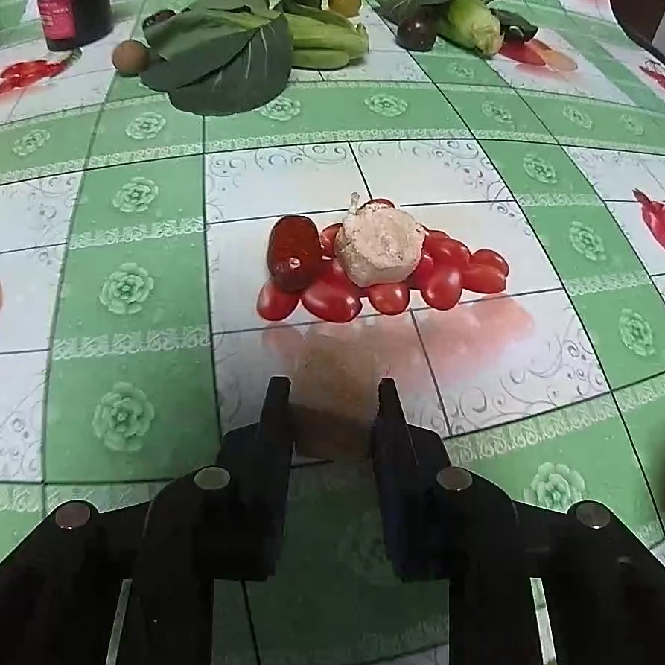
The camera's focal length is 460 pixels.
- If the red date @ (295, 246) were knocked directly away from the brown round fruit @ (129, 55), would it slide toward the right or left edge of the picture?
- right
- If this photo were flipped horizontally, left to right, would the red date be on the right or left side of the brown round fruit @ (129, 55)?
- left
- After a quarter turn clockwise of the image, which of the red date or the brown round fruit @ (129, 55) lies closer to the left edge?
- the red date
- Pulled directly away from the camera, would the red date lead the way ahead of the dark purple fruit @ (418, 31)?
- no
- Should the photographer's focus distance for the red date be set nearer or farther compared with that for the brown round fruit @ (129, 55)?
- nearer
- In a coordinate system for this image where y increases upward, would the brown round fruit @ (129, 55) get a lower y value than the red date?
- no
